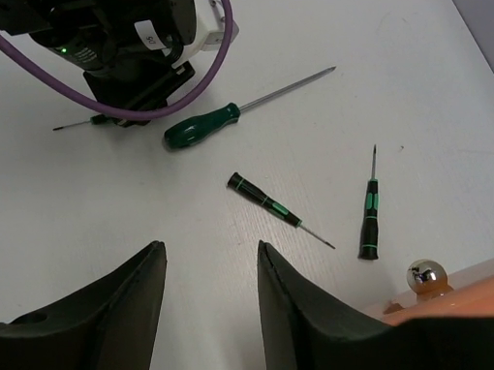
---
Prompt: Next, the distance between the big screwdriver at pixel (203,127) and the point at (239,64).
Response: approximately 116 millimetres

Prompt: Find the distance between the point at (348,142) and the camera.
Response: approximately 489 millimetres

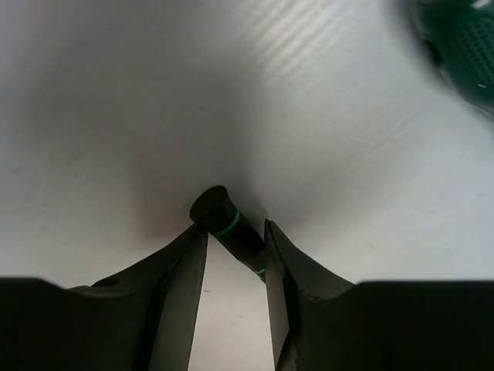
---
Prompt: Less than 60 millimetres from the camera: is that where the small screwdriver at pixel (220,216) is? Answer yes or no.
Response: no

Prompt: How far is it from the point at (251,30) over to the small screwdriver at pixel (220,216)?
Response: approximately 73 millimetres

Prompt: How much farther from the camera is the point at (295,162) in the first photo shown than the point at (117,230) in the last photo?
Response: 333 millimetres

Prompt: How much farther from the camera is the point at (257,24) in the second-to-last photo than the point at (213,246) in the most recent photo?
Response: 380 millimetres

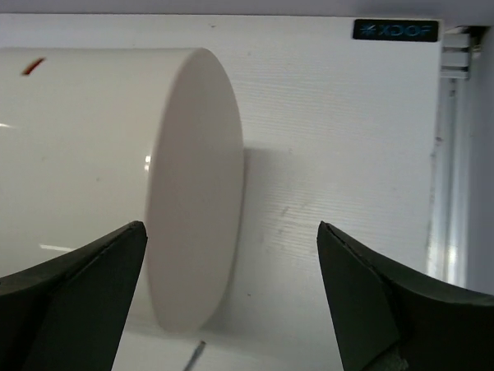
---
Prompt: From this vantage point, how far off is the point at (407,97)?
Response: approximately 407 millimetres

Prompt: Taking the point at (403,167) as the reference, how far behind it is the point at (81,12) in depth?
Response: approximately 175 millimetres

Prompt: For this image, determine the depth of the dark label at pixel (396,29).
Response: approximately 436 millimetres

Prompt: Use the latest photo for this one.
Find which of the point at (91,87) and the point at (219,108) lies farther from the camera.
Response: the point at (219,108)

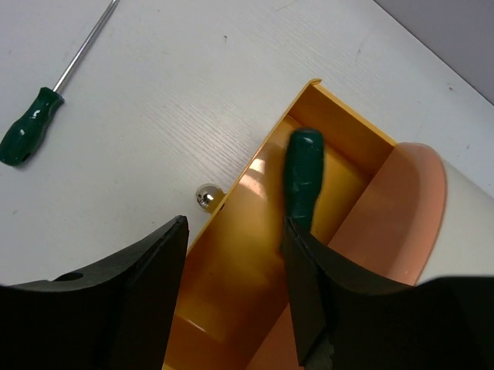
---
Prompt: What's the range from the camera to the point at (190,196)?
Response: approximately 368 millimetres

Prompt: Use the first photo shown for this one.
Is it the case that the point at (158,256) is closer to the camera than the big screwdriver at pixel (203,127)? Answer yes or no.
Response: yes

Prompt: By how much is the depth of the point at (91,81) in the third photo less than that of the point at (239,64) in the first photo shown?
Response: 313 millimetres

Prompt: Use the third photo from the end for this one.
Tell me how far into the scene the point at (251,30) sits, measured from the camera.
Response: approximately 101 millimetres

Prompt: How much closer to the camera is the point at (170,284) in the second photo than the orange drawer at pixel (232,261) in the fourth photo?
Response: 195 millimetres

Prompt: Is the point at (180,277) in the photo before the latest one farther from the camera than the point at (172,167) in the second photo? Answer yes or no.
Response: yes

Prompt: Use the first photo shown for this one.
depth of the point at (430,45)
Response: approximately 542 millimetres

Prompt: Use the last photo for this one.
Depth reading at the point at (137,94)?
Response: approximately 367 millimetres

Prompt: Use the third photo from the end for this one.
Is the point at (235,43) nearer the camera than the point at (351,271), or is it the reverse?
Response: the point at (235,43)

